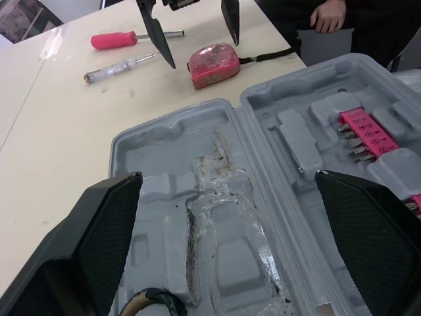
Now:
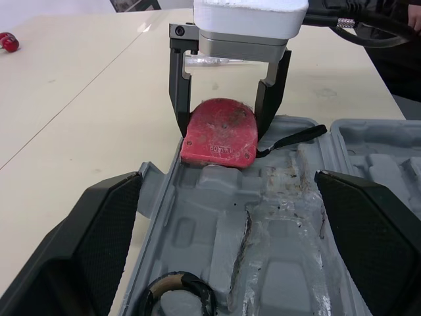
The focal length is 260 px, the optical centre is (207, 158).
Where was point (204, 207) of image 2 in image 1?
[150, 219]
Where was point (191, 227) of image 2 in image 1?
[144, 243]
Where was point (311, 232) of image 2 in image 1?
[248, 204]
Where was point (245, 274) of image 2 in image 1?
[201, 266]
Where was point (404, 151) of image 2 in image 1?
[307, 97]
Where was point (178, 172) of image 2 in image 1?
hidden
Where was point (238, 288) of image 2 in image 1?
[198, 281]
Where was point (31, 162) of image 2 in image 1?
out of view
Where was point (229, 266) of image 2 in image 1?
[183, 267]
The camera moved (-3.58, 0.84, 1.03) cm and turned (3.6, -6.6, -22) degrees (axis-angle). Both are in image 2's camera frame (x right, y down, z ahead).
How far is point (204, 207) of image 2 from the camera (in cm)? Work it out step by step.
Match in image 1: (150, 219)
Lens distortion: small
Without the rotation = (150, 219) rotated by (-3.6, 6.6, 22) degrees = (158, 214)
Shift in x = 158 - 204 = -46 px
Pixels from centre = 158 - 207 = -49 px
Depth = (focal length × move right - pixels from centre × move ahead) / shift = (260 × (-3.58) - (-49) × 1.03) / (-46) = (-930.8 - (-50.47)) / (-46) = -880.33 / (-46) = 19.1 cm
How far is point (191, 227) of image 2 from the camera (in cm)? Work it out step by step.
Match in image 1: (144, 243)
Lens distortion: small
Without the rotation = (144, 243) rotated by (-3.6, 6.6, 22) degrees = (144, 234)
Shift in x = 144 - 191 = -47 px
Pixels from centre = 144 - 207 = -63 px
Depth = (focal length × move right - pixels from centre × move ahead) / shift = (260 × (-3.58) - (-63) × 1.03) / (-47) = (-930.8 - (-64.89)) / (-47) = -865.91 / (-47) = 18.4 cm
